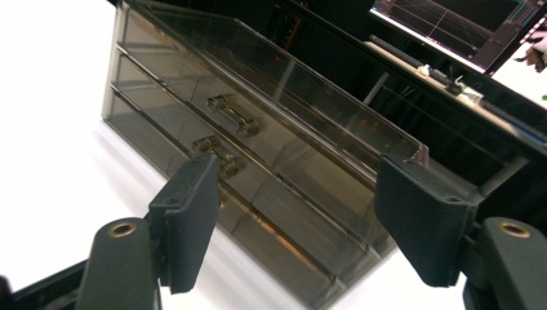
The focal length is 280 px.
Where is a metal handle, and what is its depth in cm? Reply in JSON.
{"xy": [221, 103], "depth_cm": 17.1}
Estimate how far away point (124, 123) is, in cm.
22.8
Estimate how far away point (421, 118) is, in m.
1.643
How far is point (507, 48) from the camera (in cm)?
124.5
